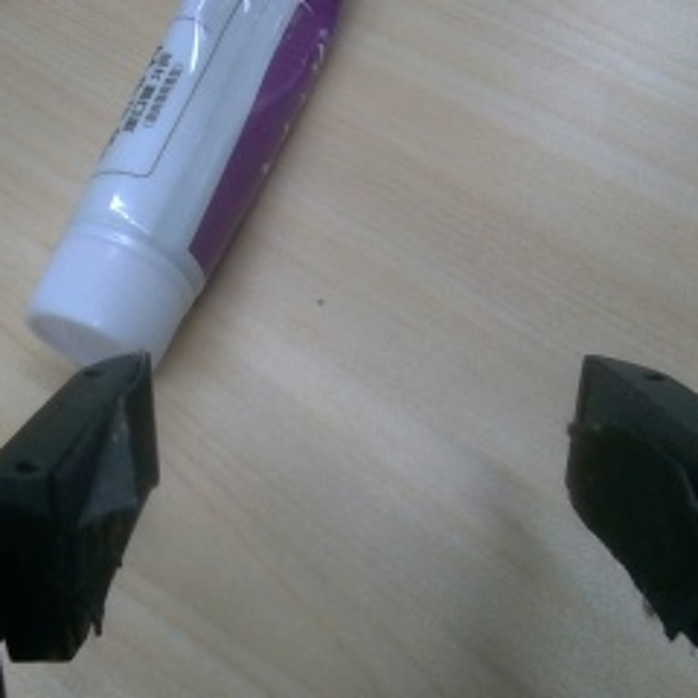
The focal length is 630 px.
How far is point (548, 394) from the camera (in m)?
0.13
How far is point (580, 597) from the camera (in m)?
0.12
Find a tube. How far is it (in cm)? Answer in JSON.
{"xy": [216, 100], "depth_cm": 13.6}
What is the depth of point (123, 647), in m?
0.12
